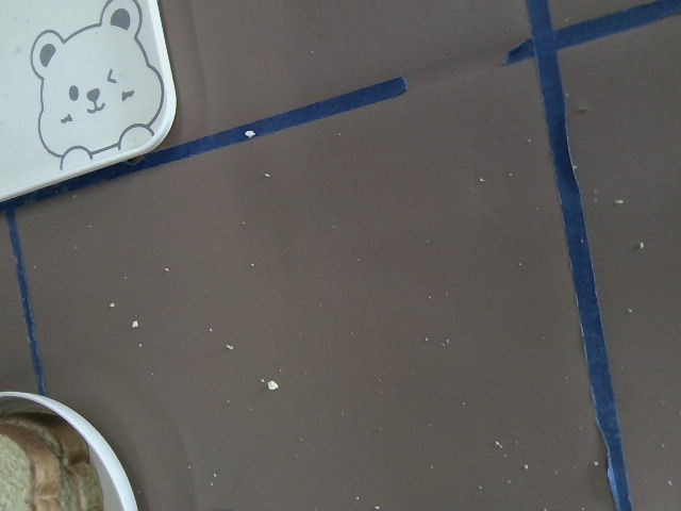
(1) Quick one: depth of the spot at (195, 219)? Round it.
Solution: Maybe 33cm.
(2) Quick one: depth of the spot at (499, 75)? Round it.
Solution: Maybe 26cm.
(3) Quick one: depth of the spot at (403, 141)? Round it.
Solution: Maybe 28cm.
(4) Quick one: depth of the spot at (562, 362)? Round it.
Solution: Maybe 26cm.
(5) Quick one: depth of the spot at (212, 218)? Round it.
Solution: Maybe 32cm.
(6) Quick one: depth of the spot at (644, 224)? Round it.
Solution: Maybe 24cm.
